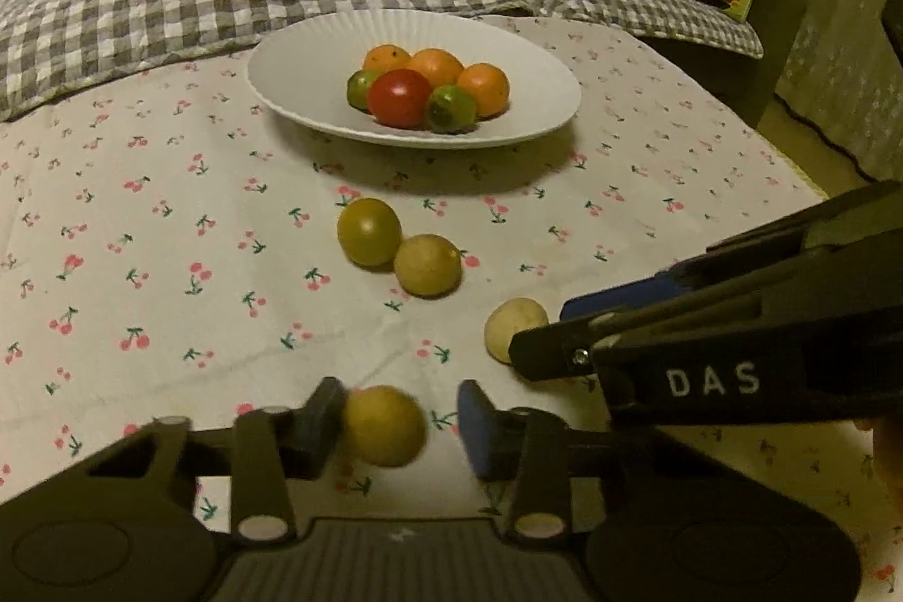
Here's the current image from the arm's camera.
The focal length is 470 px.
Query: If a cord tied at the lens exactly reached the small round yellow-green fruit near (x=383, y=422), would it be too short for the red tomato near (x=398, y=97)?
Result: yes
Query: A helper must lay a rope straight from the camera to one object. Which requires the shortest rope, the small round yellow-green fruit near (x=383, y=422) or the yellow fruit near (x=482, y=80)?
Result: the small round yellow-green fruit
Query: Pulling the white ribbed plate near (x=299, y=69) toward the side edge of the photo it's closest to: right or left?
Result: left
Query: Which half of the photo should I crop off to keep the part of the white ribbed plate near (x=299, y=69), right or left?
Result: right
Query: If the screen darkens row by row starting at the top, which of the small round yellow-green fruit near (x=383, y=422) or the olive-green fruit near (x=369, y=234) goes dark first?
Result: the olive-green fruit
